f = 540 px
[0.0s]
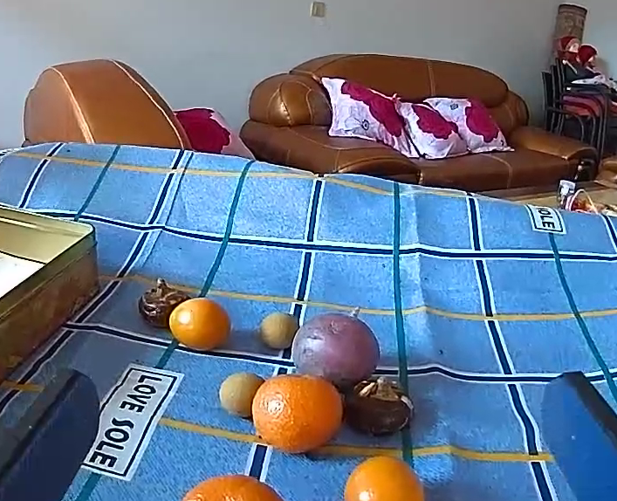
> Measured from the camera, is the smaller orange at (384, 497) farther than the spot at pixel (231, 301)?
Nope
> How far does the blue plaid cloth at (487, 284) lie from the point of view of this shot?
0.447 metres
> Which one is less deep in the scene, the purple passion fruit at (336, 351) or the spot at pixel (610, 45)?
The purple passion fruit at (336, 351)
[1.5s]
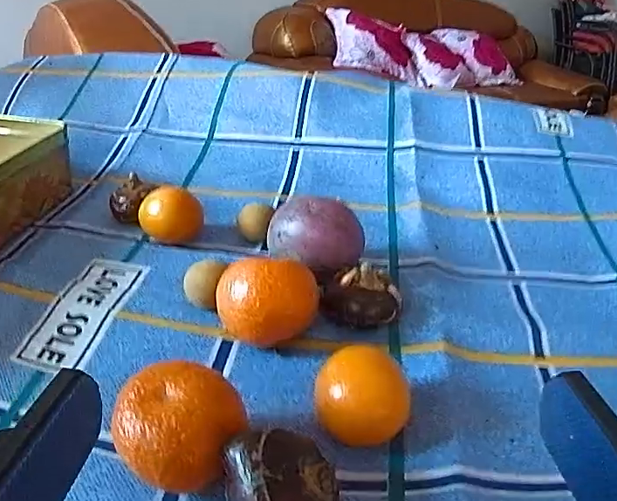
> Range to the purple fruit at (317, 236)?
0.274 metres
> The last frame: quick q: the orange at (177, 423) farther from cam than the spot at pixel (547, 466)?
Nope
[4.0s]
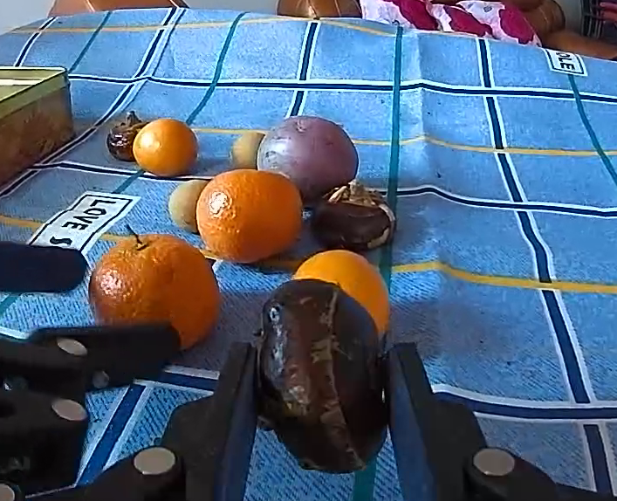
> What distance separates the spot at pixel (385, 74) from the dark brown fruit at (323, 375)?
0.370 metres
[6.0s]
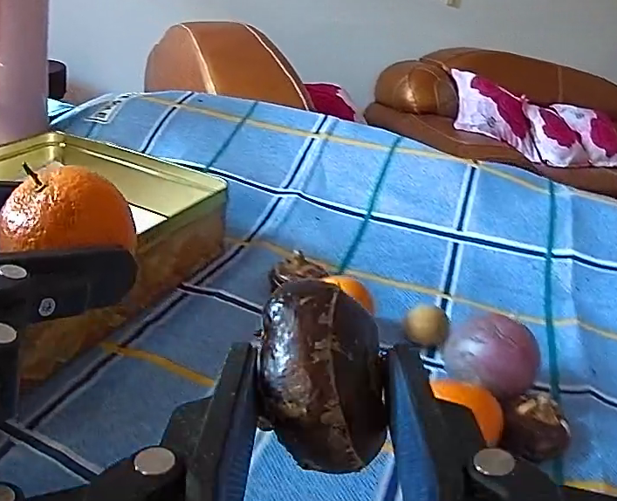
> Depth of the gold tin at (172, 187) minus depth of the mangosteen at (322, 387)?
0.300 metres
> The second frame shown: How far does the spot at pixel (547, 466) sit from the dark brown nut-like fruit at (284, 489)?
0.114 metres
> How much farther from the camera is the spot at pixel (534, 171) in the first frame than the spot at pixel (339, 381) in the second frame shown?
2.665 metres
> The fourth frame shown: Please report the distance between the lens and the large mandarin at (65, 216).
0.145 metres
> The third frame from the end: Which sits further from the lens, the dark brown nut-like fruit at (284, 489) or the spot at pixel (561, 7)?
The spot at pixel (561, 7)
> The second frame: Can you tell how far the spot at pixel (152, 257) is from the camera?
0.312 metres
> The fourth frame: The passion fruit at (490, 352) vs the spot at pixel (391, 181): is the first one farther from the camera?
Nope
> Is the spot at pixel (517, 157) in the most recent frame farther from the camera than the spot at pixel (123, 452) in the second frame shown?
Yep
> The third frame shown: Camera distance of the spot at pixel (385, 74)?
0.428 metres
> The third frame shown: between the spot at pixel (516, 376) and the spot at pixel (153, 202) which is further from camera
The spot at pixel (153, 202)
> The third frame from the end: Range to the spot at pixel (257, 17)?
2.708 metres
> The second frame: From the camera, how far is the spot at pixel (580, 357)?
0.250 metres
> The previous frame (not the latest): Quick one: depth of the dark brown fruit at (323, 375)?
0.106 metres
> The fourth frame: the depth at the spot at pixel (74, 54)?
2.296 metres
